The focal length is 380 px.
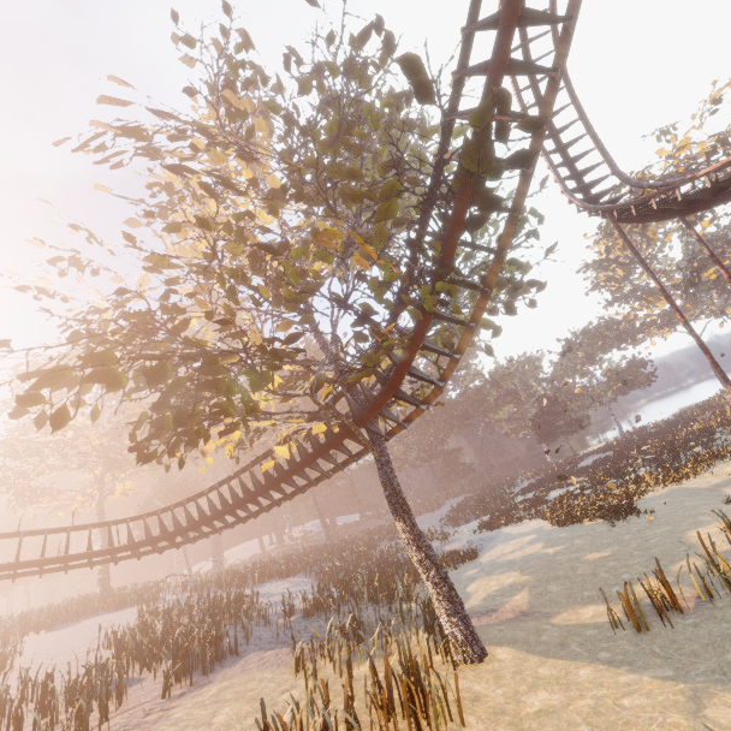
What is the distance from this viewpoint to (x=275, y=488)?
16.2m

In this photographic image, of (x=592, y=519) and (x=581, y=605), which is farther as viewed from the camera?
(x=592, y=519)

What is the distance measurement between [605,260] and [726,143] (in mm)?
31920

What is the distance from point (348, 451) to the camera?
13.6 meters

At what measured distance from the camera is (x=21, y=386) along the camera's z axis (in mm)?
35550

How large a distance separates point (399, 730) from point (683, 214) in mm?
16590

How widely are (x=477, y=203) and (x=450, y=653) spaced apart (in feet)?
36.5

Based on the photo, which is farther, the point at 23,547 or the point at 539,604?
the point at 23,547

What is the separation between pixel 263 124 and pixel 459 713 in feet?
54.8

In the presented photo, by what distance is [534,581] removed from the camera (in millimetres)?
15369

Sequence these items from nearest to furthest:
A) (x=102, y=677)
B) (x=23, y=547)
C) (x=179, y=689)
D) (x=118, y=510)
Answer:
(x=102, y=677), (x=179, y=689), (x=23, y=547), (x=118, y=510)

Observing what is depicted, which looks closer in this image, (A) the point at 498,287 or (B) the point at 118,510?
(A) the point at 498,287

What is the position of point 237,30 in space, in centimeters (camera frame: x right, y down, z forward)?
(-360, -943, 1076)

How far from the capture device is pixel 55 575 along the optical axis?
50.0m

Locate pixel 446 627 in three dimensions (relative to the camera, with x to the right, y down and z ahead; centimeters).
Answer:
(223, 715, 1058)

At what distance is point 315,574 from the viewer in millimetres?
29813

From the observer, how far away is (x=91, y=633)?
2324 cm

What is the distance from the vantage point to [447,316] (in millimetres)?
9607

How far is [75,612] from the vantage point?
30.1 metres

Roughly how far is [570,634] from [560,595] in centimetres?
298

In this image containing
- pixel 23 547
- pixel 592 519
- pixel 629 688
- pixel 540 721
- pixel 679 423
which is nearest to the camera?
pixel 540 721

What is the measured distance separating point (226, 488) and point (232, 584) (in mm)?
44312

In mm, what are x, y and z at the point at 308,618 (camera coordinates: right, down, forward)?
(-2499, 11111, 17035)
